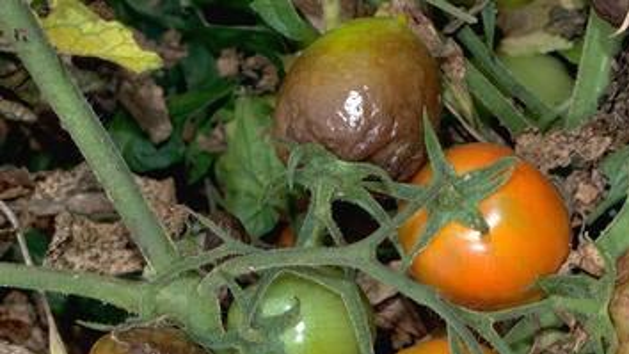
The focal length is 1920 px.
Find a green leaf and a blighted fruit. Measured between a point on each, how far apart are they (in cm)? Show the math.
Green leaf: pixel (253, 168), depth ~ 68.3 cm
Blighted fruit: pixel (363, 95), depth ~ 57.9 cm
Offset across the image ~ 4.5 cm
Depth offset = 68.3 - 57.9 = 10.4 cm
Distance = sqrt(offset across the image**2 + depth offset**2) = sqrt(4.5**2 + 10.4**2) = 11.3 cm
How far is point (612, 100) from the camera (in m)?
0.607
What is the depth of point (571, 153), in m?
0.603
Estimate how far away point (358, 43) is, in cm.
58.4
